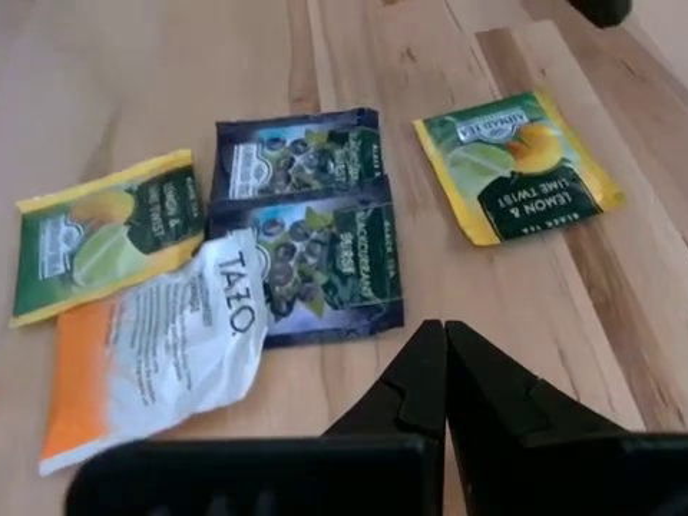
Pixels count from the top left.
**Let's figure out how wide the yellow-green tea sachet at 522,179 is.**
6.4 centimetres

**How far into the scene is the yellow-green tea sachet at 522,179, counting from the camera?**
19.2 centimetres

